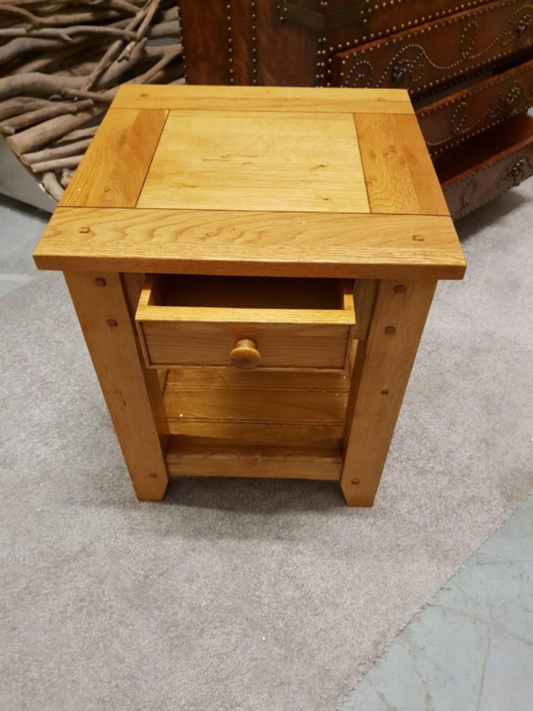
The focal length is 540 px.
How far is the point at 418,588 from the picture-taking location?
2.95 ft

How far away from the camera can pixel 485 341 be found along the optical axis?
4.39 feet

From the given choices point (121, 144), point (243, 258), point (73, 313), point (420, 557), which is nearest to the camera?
point (243, 258)

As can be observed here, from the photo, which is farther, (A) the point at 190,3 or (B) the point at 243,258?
(A) the point at 190,3

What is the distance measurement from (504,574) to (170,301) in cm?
71

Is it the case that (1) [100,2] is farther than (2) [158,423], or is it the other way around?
(1) [100,2]

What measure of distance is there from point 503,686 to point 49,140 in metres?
1.71

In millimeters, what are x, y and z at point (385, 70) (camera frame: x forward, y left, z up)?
(1095, -238, 573)

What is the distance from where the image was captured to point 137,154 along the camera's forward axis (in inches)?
30.4

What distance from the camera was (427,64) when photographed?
3.86 ft

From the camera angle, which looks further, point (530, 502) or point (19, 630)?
point (530, 502)

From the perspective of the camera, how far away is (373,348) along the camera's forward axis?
741mm

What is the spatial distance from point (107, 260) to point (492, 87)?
47.7 inches

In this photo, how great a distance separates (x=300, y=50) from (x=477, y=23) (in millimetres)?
487

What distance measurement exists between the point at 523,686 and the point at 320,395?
21.6 inches

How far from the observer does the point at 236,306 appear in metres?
0.74

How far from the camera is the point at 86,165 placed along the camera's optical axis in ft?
2.48

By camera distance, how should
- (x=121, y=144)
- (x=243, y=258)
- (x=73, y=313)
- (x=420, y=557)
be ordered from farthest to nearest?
(x=73, y=313)
(x=420, y=557)
(x=121, y=144)
(x=243, y=258)

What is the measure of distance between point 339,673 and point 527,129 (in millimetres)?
1566

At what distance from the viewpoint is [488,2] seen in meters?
1.22

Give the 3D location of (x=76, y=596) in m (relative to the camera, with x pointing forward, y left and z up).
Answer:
(0.89, 0.31, -0.39)

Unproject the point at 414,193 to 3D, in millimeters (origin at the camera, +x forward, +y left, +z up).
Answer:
(709, -193, 210)

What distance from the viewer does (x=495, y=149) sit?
61.3 inches
